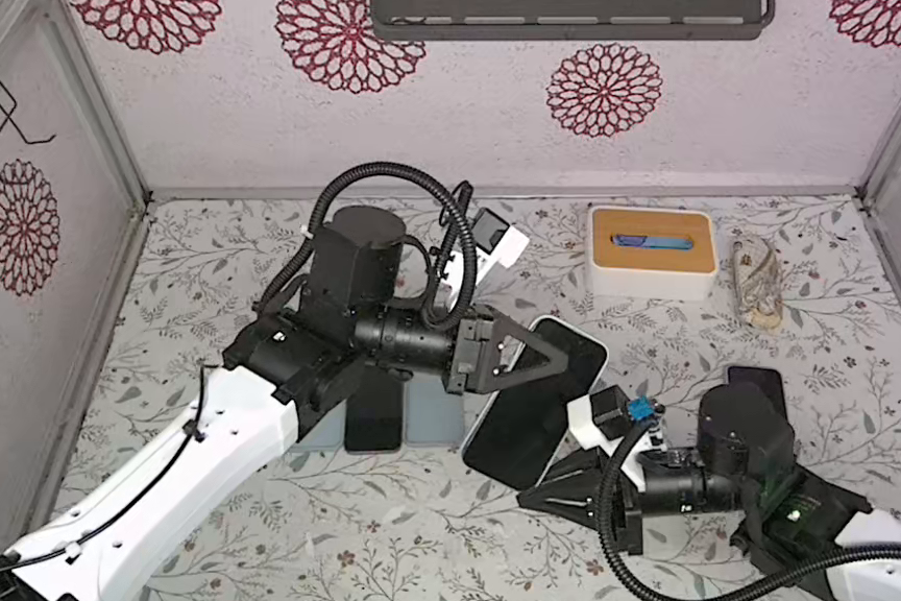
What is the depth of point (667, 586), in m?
0.86
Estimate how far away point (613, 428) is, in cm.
60.3
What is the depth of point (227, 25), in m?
1.04
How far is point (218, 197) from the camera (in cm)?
125.1
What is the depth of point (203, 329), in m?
1.07
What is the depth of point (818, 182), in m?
1.28
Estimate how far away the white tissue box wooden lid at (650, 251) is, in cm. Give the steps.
Edge pixels: (584, 251), (717, 251)
Physical size ≈ 18.7 cm
Size in the image = 717 - 584 = 133 px
Focal length ≈ 780 px
Distance from the camera = focal length * physical size / size in the image = 780 * 18.7 / 133 = 109.7 cm
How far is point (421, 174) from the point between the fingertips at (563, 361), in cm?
22.2
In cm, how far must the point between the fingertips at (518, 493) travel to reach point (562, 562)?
23.9
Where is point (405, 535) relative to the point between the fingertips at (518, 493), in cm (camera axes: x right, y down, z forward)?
-11.8, 10.9, 20.6
